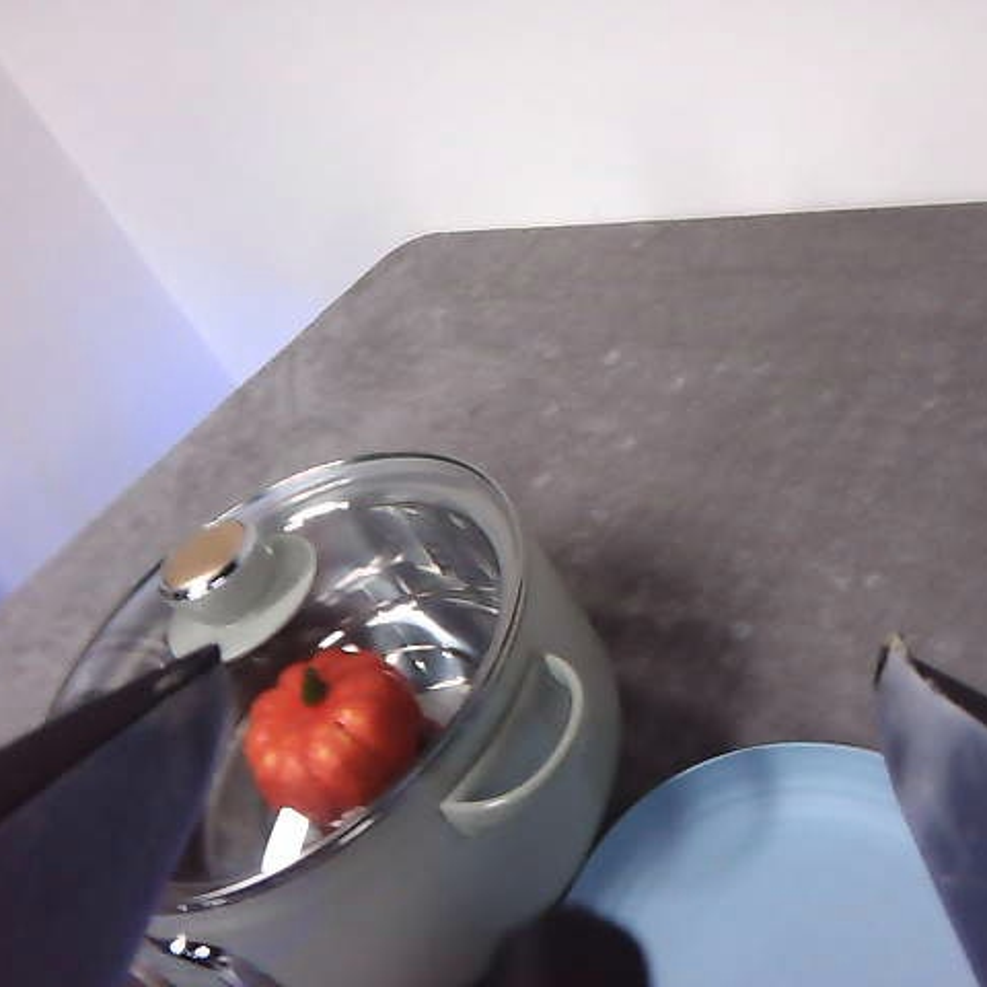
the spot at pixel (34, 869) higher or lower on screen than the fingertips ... lower
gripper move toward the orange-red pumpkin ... 3.8 inches left / 6.9 inches down / 9.0 inches forward
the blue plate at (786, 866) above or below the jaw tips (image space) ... below
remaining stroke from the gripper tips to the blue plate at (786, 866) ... 7.6 inches
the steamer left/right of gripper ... left
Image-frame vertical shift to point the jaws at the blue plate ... down
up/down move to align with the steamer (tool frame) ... 6.9 inches down
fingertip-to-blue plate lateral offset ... 3.9 inches right
